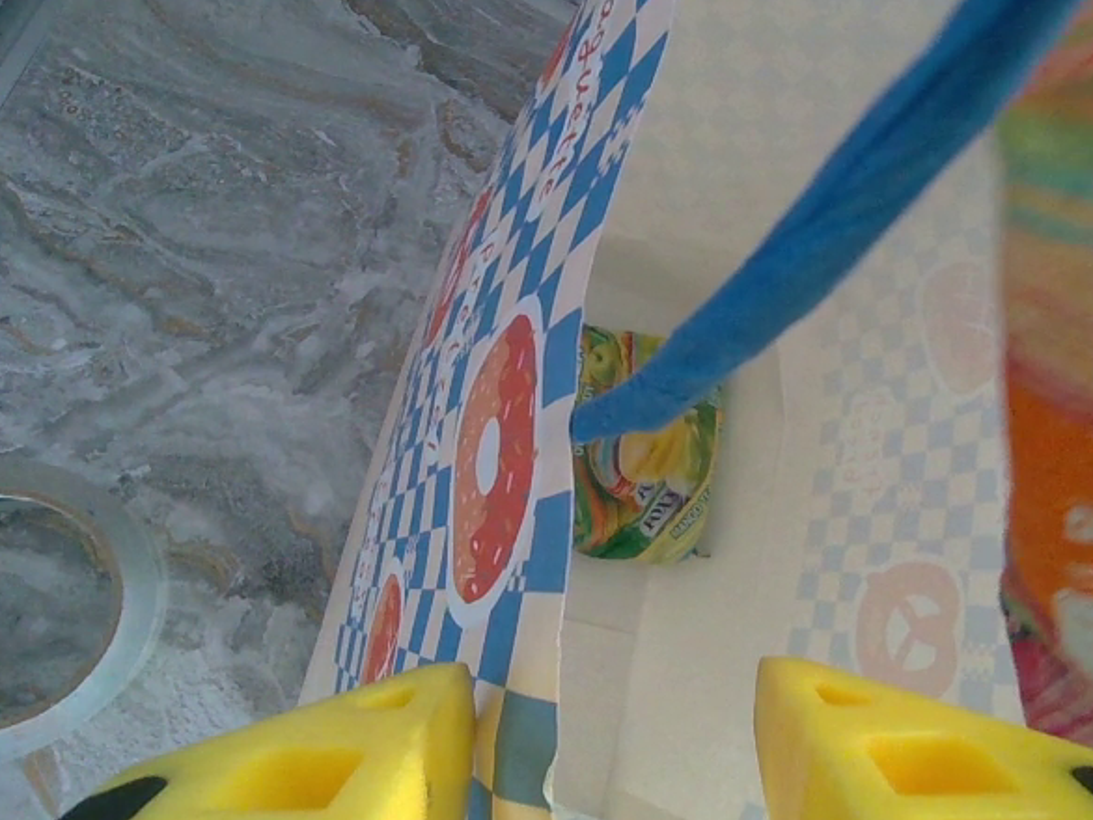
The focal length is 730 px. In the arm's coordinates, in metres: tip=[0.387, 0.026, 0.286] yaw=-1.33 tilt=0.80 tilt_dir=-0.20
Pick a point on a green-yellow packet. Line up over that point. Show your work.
Green-yellow packet: pixel (644, 464)
Spot straight below the gripper: (373, 640)
Gap right in the picture ≈ 0.122 m
Gap up in the picture ≈ 0.084 m
Picture right, in the arm's axes = (cos(yaw), sin(yaw)) = (cos(-1.33), sin(-1.33)) = (0.238, -0.971)
Picture up, in the arm's axes = (-sin(yaw), cos(yaw)) = (0.971, 0.238)
Move = gap right * picture right + gap up * picture up = 0.122 * (0.238, -0.971) + 0.084 * (0.971, 0.238) = (0.111, -0.098) m
New position = tip + move = (0.387, 0.026) + (0.111, -0.098) = (0.498, -0.072) m
Distance to move = sqrt(0.111^2 + (-0.098)^2) = 0.148 m
Already lined up (within 0.02 m)? 0.148 >= 0.02, so no
